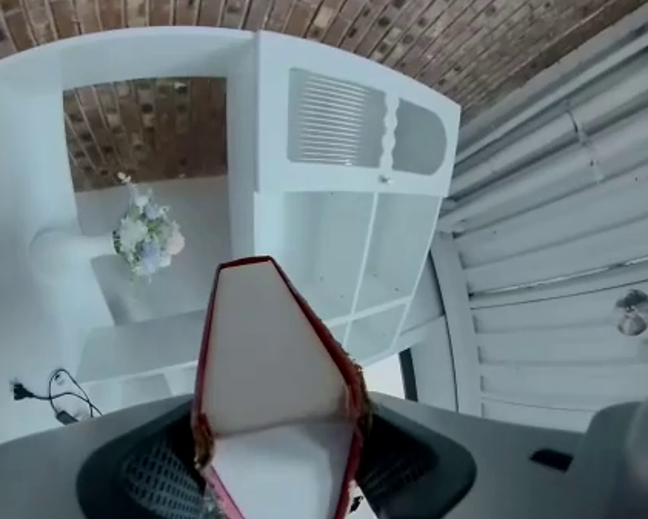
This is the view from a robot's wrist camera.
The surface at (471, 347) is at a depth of 171cm.
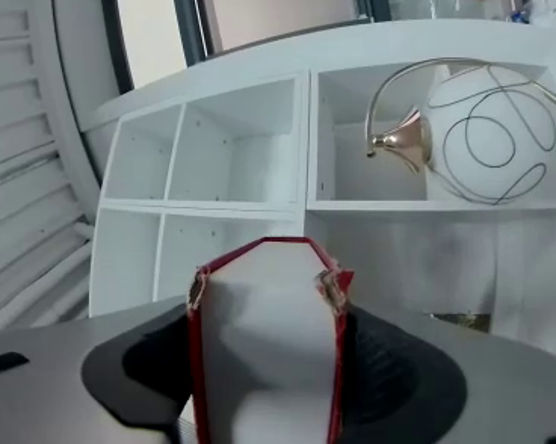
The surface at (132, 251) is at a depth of 74cm.
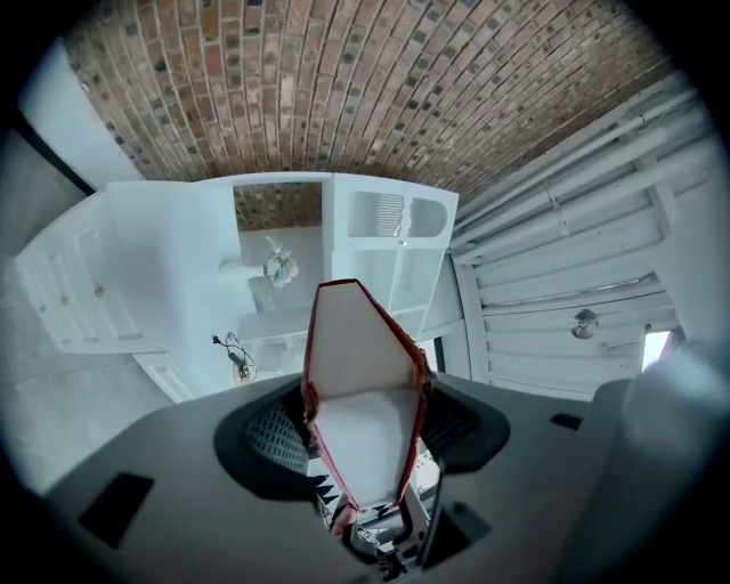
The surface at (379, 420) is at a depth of 7cm.
